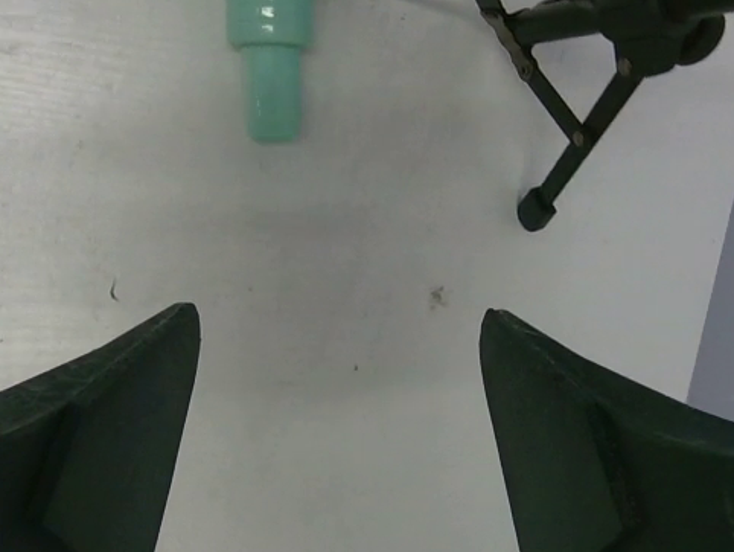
point (258, 447) camera depth:
27.5 centimetres.
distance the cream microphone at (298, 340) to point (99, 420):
Not found.
